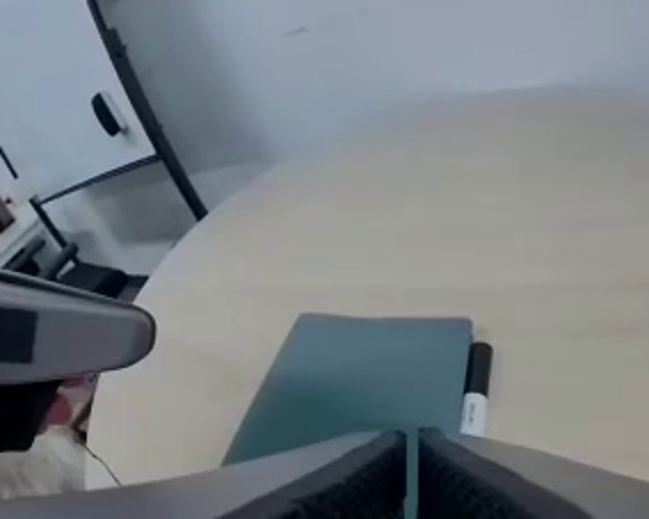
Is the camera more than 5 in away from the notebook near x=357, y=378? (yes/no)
yes
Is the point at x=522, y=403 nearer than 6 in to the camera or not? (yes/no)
no
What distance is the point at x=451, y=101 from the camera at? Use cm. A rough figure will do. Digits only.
75
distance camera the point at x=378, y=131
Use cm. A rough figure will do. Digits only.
73
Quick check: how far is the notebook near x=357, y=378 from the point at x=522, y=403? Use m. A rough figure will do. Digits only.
0.12
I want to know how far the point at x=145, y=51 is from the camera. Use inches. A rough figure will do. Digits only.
45
